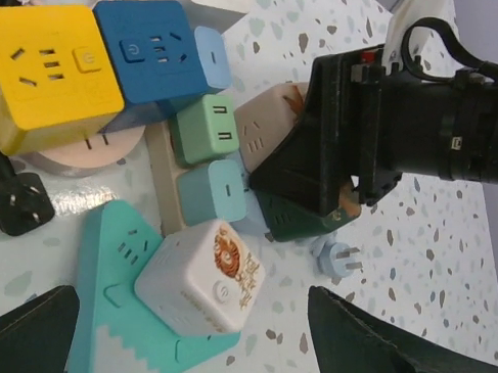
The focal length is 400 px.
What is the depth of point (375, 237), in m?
0.487
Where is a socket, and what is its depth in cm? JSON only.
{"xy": [126, 351], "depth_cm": 25.4}
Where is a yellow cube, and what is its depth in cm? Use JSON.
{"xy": [39, 64], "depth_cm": 19.5}
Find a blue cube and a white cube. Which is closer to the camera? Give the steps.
Blue cube: at (210, 189), depth ~ 26.5 cm
White cube: at (200, 282), depth ~ 22.9 cm
Depths: 22.9 < 26.5
Closer: white cube
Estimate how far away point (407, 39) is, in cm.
23.0
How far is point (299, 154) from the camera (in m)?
0.268
